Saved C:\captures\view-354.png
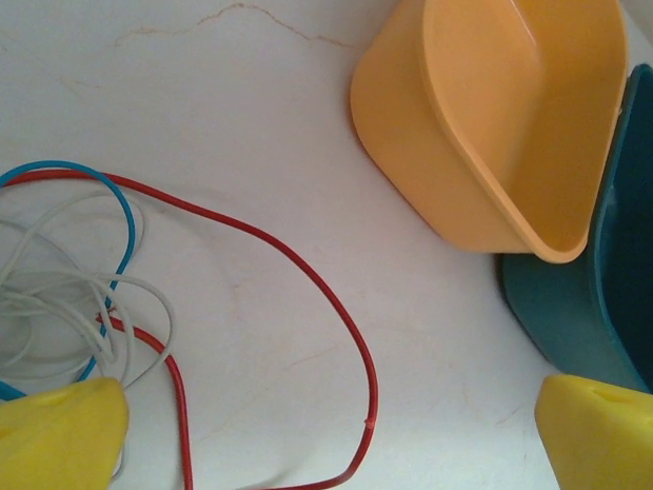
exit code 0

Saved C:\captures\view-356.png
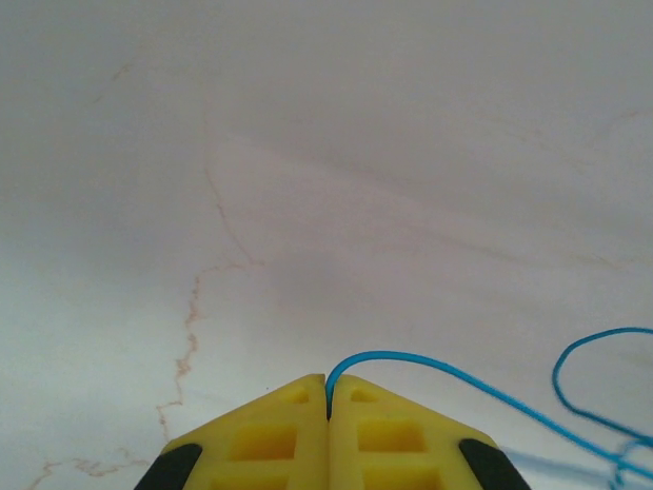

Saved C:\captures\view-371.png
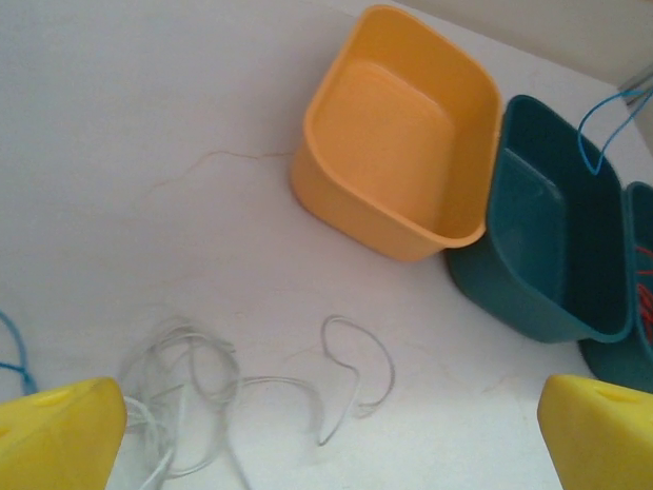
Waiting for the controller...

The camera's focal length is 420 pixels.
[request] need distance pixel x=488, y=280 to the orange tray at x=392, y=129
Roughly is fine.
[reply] About 7 in apart.
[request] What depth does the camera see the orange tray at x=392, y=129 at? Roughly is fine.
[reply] The depth is 16 in.
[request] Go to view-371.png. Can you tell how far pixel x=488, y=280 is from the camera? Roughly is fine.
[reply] I'd estimate 13 in.
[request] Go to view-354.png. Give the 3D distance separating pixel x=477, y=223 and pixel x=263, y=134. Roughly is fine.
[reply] It comes to 5 in.
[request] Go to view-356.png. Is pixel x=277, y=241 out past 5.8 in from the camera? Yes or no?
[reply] yes
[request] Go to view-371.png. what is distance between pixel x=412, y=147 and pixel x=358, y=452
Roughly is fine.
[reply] Straight line: 11 in.
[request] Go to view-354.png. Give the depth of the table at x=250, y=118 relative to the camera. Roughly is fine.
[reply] Around 7 in.
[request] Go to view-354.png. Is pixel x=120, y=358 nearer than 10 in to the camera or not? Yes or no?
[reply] yes
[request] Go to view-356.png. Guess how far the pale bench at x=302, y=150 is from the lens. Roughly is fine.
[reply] Depth: 8 in.
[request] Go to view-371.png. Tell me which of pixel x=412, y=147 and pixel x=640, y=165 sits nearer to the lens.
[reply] Closer: pixel x=412, y=147
